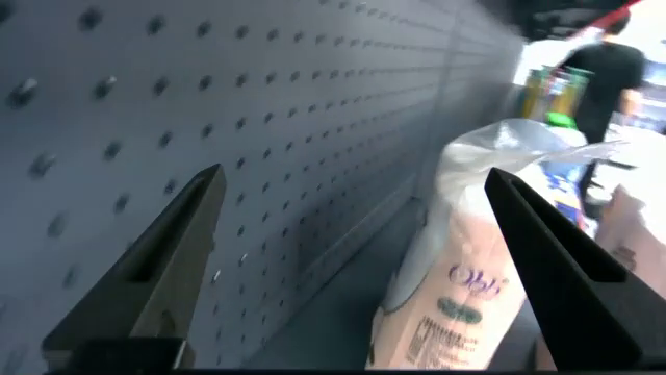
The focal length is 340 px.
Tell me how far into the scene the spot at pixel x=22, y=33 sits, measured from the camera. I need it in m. ~0.124 metres
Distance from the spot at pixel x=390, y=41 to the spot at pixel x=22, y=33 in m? ~0.330 metres
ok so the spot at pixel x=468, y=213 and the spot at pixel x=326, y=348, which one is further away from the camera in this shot The spot at pixel x=326, y=348
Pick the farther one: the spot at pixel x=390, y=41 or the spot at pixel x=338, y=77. The spot at pixel x=390, y=41
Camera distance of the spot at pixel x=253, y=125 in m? ~0.240 metres
